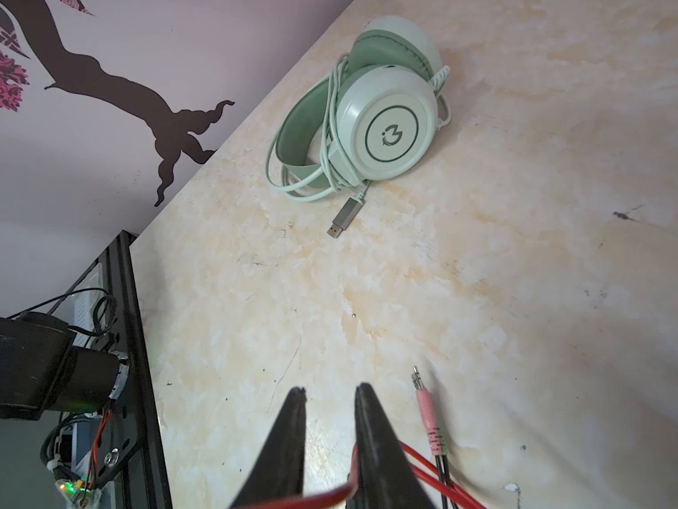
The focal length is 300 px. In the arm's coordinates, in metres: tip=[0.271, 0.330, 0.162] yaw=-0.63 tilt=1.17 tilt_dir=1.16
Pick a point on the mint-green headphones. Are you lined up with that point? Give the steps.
Mint-green headphones: pixel (386, 80)
Spot straight below the gripper: (427, 436)
Gap right in the picture ~ 0.037 m, after correcting for the viewing angle (in raw pixels, the point is left of the landing spot)
Gap up in the picture ~ 0.226 m
Picture right, in the arm's axes = (cos(yaw), sin(yaw)) = (cos(-0.63), sin(-0.63)) = (0.808, -0.589)
Picture up, in the arm's axes = (-sin(yaw), cos(yaw)) = (0.589, 0.808)
Move = gap right * picture right + gap up * picture up = 0.037 * (0.808, -0.589) + 0.226 * (0.589, 0.808) = (0.163, 0.161) m
Goal = tip + move = (0.271, 0.330) + (0.163, 0.161) = (0.434, 0.491) m
Distance to move = sqrt(0.163**2 + 0.161**2) = 0.229 m
Lined up (within 0.02 m)? 0.229 >= 0.02, so no
